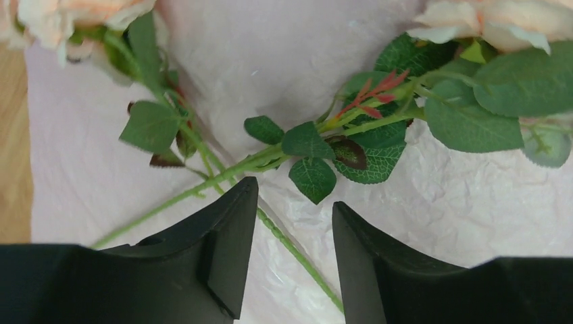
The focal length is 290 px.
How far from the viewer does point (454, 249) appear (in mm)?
200

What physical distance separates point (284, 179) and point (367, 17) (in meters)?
0.117

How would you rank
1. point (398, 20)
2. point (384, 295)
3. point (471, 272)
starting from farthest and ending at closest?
point (398, 20), point (384, 295), point (471, 272)

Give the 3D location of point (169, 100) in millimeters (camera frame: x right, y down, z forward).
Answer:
(-78, -41, 186)

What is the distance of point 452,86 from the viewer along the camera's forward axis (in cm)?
12.8

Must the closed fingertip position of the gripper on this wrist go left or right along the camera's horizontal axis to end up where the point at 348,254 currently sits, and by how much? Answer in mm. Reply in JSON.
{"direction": "right", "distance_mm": 20}

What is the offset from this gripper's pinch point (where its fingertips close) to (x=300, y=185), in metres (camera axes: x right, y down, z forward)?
(0.007, -0.004, 0.054)

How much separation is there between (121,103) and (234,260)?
186 millimetres

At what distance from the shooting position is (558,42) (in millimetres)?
105

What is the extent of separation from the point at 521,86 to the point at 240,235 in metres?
0.121

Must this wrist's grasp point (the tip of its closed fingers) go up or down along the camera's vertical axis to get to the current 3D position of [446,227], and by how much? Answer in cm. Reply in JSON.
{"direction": "down", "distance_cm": 2.4}

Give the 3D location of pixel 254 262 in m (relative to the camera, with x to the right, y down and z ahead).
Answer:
(-0.031, 0.082, 0.246)

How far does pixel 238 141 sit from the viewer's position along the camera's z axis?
0.211 metres

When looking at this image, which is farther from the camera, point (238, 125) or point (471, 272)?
point (238, 125)

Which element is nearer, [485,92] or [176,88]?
[485,92]

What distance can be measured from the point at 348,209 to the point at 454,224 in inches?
4.58

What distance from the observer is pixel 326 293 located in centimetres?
23.9

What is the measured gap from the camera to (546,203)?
176mm

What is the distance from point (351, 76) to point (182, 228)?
13.3cm

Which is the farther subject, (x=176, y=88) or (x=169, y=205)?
(x=169, y=205)

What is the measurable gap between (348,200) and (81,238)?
26.9 centimetres

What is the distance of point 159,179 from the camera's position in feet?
0.787

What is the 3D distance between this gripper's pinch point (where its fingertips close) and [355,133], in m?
0.056

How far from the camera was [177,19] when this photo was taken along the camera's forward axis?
19.2cm

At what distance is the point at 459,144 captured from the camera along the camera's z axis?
0.414 feet

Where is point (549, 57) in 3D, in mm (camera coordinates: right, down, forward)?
(94, -40, 106)

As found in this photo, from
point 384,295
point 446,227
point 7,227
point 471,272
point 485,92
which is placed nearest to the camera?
point 471,272
